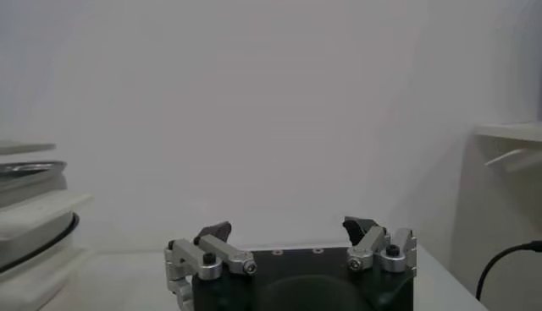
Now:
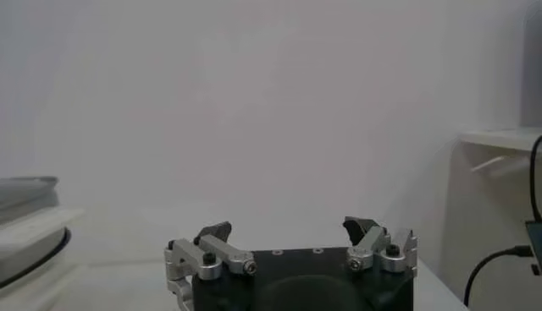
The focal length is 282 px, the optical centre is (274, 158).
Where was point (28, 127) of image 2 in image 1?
[36, 112]
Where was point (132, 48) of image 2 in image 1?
[141, 33]
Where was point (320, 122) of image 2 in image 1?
[331, 111]
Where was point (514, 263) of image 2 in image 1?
[530, 257]
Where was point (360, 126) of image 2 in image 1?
[371, 116]
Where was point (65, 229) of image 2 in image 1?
[73, 213]
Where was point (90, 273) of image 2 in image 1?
[97, 259]
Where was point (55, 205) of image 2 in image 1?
[63, 189]
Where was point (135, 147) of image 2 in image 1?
[142, 134]
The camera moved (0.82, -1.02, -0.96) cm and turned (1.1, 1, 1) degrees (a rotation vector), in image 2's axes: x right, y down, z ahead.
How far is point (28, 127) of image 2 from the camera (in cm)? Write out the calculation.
Same point in image 1: (36, 112)
Lens distortion: small
Corrected for the turn = (36, 112) rotated by (-1.1, -1, -1) degrees = (27, 121)
Parallax in y = 121 − 127 = -6 px, too small to triangulate
Depth ≈ 54.5 cm
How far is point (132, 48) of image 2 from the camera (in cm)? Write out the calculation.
Same point in image 1: (141, 33)
Lens distortion: small
Corrected for the turn = (141, 33) rotated by (-1.1, -1, -1) degrees = (134, 41)
Parallax in y = 41 − 48 = -7 px, too small to triangulate
Depth ≈ 53.1 cm
